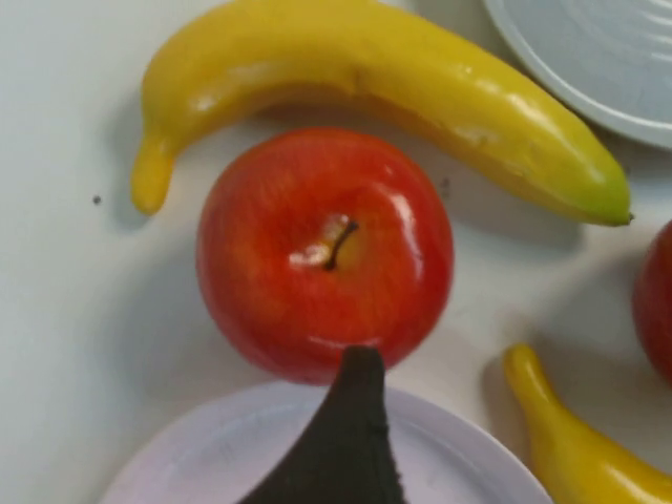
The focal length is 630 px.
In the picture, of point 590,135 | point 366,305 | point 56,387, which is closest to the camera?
point 366,305

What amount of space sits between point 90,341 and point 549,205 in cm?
18.2

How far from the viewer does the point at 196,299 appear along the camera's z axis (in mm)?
250

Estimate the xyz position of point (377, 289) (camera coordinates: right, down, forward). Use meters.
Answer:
(0.013, 0.008, 0.182)

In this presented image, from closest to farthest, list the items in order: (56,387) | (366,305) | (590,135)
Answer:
(366,305), (590,135), (56,387)

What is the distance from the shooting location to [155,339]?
9.84 inches

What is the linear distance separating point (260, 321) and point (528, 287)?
11.7 cm

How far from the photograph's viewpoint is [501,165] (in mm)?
222

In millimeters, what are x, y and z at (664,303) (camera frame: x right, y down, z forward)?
(104, 14, 200)

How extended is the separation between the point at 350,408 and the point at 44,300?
7.96 inches

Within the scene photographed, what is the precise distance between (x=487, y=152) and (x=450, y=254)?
0.046 m

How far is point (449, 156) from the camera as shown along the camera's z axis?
25.1 cm

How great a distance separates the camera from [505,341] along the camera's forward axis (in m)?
0.246

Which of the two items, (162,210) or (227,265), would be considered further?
(162,210)

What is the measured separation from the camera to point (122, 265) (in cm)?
25.2

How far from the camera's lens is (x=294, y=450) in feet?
0.249

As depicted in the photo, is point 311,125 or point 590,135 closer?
point 590,135

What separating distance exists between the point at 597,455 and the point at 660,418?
4.5 cm

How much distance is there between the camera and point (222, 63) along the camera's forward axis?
222 mm

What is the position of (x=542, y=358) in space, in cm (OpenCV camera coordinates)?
(8.1, 3.8, 24.5)

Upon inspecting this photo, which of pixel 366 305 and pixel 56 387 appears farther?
pixel 56 387

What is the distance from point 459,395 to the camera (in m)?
0.245

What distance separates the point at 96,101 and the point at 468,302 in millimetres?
168
